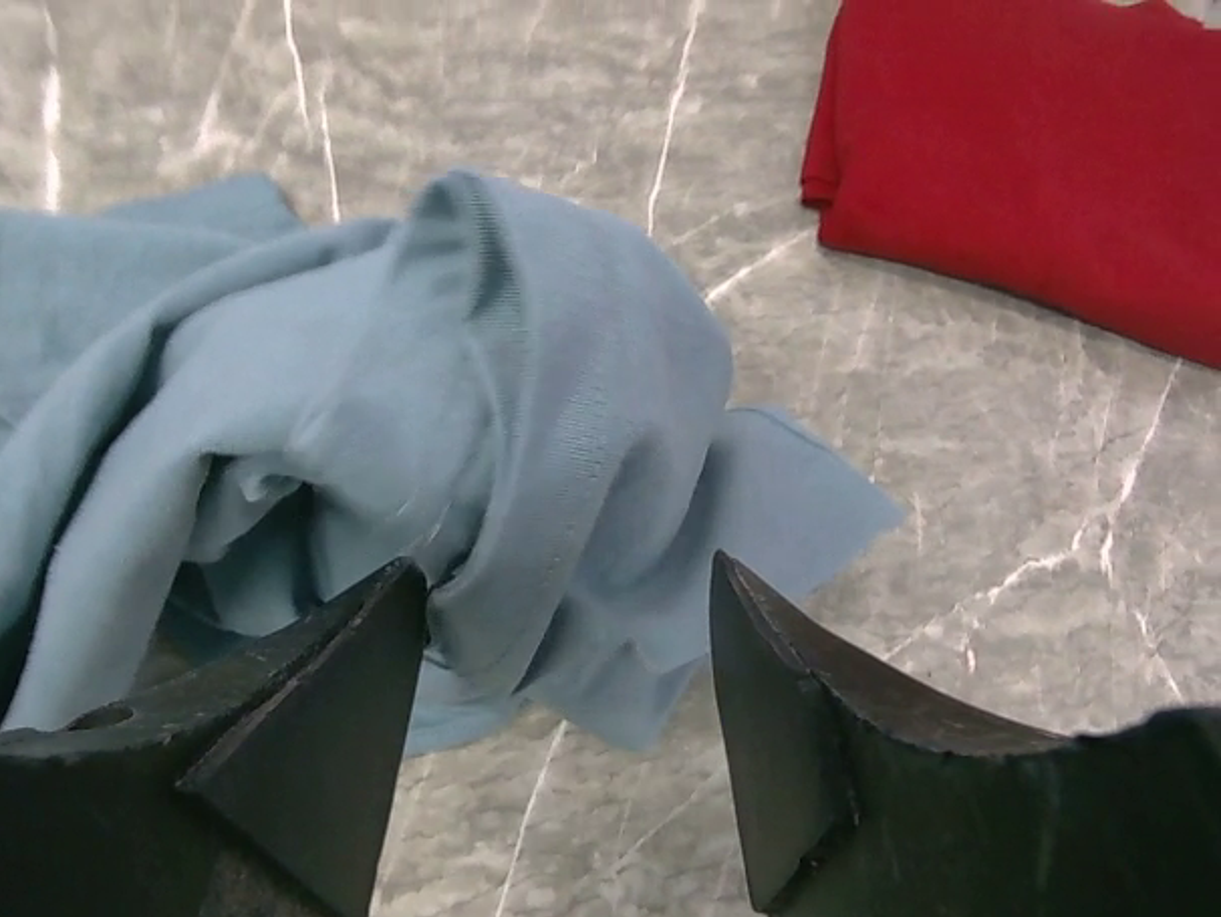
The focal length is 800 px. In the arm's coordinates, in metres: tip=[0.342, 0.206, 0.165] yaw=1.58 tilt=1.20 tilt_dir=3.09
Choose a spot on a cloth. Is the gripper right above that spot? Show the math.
Cloth: pixel (1022, 146)
Where the gripper would land: (540, 613)
Gap right in the image ≈ 0.242 m
Gap up in the image ≈ 0.252 m
Image right, in the arm's axes = (cos(yaw), sin(yaw)) = (cos(1.58), sin(1.58)) = (-0.009, 1.000)
Image up, in the arm's axes = (-sin(yaw), cos(yaw)) = (-1.000, -0.009)
Move = gap right × image right + gap up × image up = 0.242 × (-0.009, 1.000) + 0.252 × (-1.000, -0.009) = (-0.254, 0.240) m
Target = tip + move = (0.342, 0.206) + (-0.254, 0.240) = (0.088, 0.446) m
Distance to move = √((-0.254)² + 0.240²) = 0.349 m
Lined up (within 0.02 m)? 0.349 ≥ 0.02, so no
